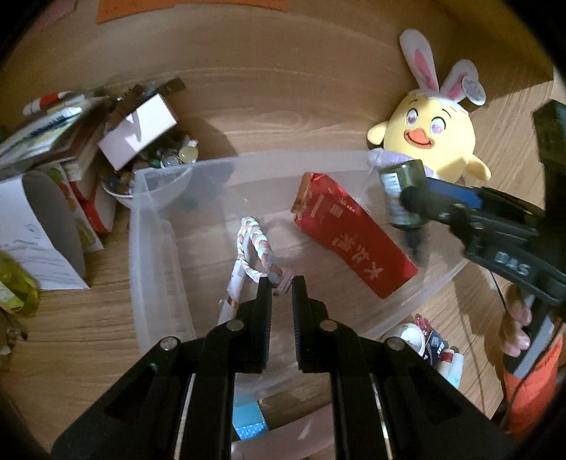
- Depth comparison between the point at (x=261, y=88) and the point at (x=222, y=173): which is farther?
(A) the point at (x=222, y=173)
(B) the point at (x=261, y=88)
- B
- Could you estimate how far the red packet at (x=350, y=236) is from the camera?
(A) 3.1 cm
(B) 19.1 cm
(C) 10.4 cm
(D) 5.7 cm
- B
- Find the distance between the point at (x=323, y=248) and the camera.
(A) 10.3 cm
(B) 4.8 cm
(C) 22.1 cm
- C
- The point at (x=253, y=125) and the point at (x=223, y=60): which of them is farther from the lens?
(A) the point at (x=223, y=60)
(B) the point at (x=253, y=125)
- B
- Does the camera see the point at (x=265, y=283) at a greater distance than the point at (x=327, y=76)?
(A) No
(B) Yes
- A
